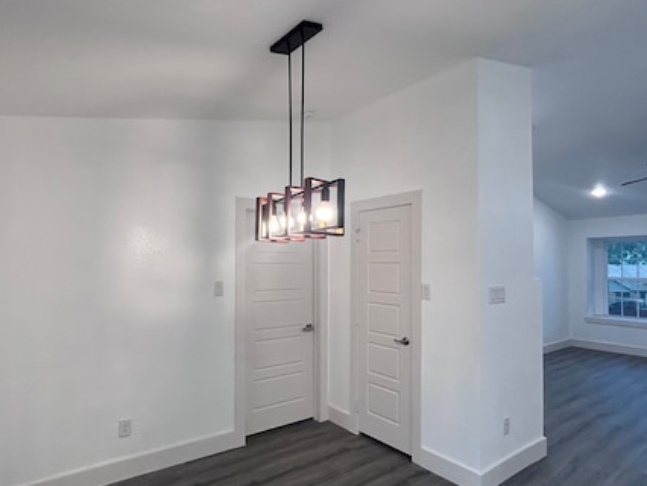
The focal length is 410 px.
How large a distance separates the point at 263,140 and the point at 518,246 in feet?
7.82

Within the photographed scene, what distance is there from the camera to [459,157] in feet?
10.2

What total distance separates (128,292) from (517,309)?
9.86 ft

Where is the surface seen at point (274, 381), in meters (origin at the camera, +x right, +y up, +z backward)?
(-0.49, -1.35, -3.96)

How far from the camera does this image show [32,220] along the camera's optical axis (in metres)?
2.82

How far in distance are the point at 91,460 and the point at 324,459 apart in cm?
178

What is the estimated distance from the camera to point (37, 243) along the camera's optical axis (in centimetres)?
283

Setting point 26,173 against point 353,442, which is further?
point 353,442

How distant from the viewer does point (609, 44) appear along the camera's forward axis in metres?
2.75

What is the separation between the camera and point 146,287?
3.22 m

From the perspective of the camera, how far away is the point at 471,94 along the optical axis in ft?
9.92

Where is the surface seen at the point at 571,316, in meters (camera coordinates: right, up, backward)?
(4.83, -1.45, -8.21)

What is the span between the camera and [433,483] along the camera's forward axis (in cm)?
303

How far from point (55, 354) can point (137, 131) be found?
69.7 inches

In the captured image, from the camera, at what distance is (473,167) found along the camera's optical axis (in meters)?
3.02

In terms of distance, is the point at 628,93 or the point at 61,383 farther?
the point at 628,93

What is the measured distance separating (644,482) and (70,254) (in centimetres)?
456

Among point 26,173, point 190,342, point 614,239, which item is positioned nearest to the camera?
point 26,173

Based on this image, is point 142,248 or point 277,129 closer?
point 142,248

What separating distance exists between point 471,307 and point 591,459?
72.0 inches

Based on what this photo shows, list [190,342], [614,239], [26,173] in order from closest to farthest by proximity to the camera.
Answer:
[26,173] → [190,342] → [614,239]

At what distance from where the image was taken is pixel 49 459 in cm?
279

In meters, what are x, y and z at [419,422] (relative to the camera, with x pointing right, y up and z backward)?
(0.77, -1.45, -3.31)
